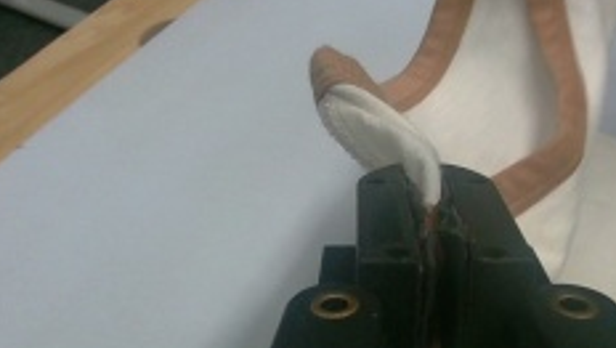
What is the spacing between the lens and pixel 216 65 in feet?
1.331

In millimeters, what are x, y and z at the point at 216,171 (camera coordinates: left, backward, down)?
(51, -335, -1)

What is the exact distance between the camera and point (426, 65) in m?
0.167

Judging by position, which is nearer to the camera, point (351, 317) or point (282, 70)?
point (351, 317)

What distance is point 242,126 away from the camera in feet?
1.180

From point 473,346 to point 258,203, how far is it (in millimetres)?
244

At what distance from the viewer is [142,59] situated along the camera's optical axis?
0.421 meters

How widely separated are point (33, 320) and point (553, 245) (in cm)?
24.2

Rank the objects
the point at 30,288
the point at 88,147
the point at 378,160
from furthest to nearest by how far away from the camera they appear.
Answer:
the point at 88,147 → the point at 30,288 → the point at 378,160

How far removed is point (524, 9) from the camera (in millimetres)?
170

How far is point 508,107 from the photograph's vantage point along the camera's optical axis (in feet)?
0.532

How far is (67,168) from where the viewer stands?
1.159 feet

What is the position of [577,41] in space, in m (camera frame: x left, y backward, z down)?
(-0.082, -0.169, -0.040)

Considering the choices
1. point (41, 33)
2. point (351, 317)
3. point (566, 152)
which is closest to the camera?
point (351, 317)

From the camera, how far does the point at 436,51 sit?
169mm

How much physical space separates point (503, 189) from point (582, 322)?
8.0 cm

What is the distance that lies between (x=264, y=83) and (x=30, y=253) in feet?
0.556

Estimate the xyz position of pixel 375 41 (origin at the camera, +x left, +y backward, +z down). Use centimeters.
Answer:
(-4.8, -40.4, -9.2)

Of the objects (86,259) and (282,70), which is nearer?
(86,259)

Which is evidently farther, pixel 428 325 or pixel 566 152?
pixel 566 152

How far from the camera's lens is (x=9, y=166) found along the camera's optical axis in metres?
0.361

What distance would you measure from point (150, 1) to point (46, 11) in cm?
132.9
